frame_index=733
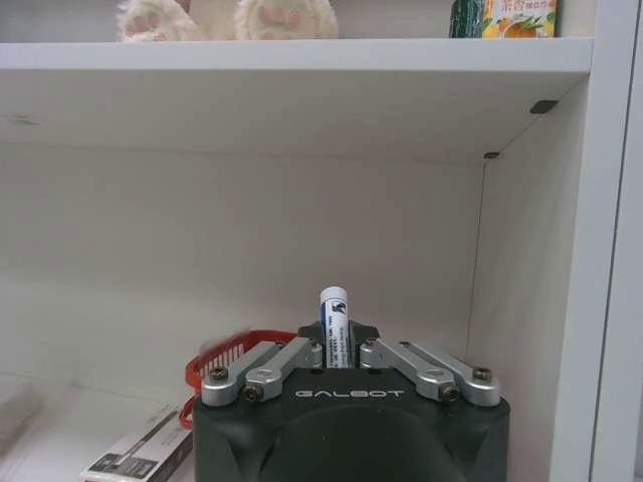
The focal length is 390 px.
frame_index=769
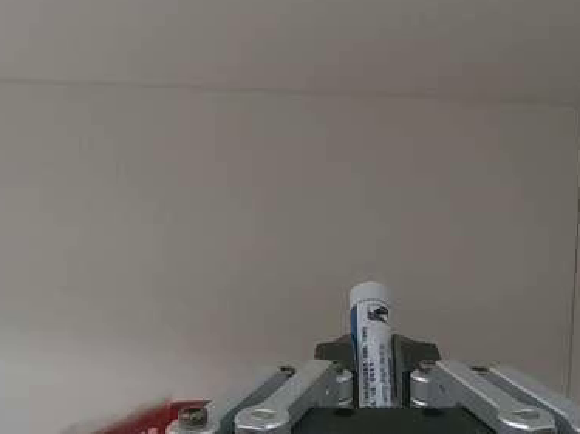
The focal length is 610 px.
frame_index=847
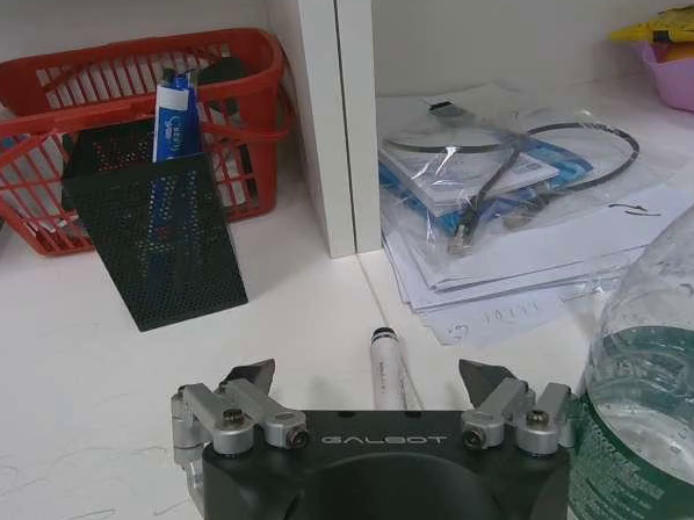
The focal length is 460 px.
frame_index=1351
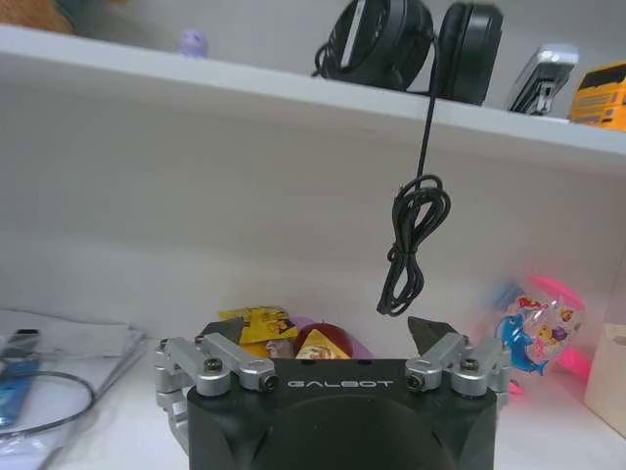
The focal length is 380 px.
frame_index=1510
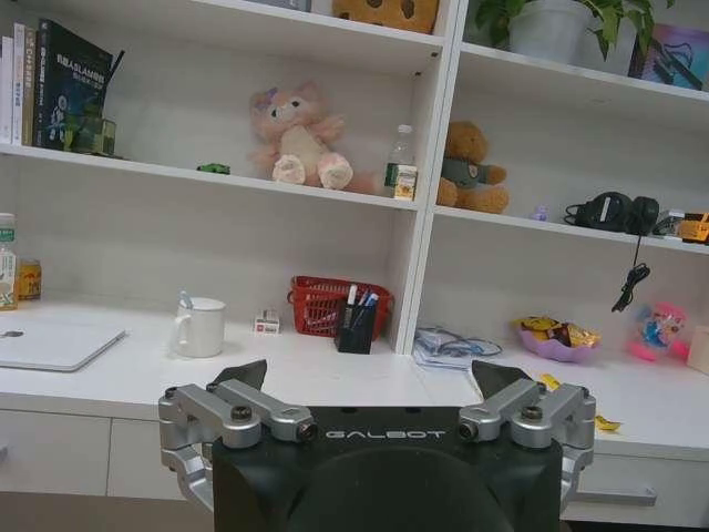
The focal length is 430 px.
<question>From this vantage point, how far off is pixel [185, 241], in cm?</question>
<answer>113.2</answer>
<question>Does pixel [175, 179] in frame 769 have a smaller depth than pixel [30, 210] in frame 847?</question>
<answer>No</answer>
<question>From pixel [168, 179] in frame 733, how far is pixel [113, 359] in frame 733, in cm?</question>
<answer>24.1</answer>
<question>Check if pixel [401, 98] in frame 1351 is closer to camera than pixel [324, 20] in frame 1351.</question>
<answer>Yes</answer>
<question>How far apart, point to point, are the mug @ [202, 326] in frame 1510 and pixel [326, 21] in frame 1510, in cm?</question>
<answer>64.7</answer>
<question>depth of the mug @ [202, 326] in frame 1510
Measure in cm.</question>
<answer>79.2</answer>
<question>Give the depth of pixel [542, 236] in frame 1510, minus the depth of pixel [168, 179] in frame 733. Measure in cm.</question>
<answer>76.2</answer>
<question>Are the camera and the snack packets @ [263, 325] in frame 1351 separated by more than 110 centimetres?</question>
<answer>No</answer>
